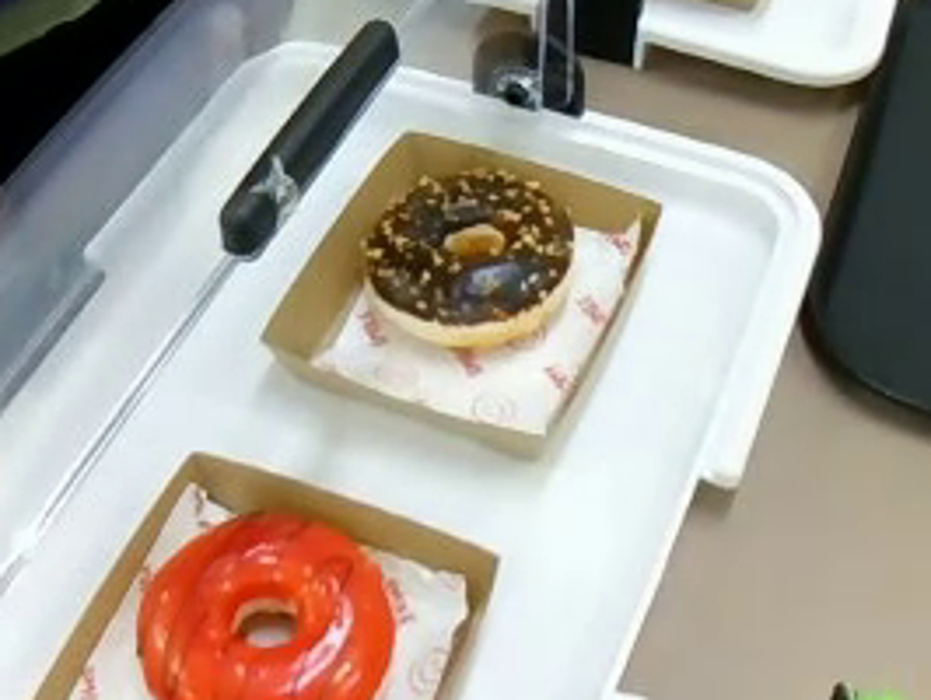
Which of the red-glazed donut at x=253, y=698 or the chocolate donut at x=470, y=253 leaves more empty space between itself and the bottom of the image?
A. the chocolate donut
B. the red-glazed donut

A

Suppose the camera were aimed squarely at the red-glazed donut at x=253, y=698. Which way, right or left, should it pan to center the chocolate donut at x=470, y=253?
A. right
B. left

A

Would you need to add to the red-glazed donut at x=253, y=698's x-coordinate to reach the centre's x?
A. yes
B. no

A

